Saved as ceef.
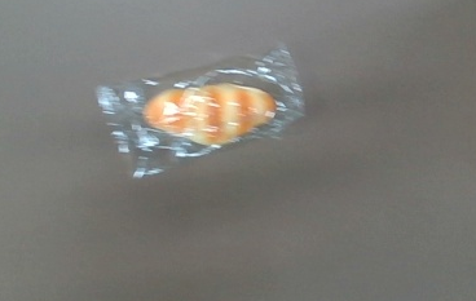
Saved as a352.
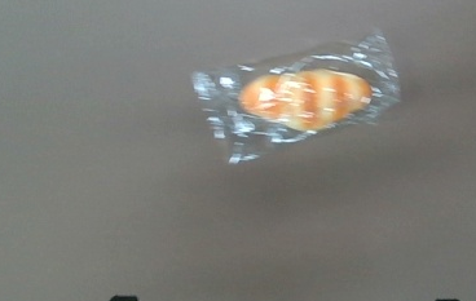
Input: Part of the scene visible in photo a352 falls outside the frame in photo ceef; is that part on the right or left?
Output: left
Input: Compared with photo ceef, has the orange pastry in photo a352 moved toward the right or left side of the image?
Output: right
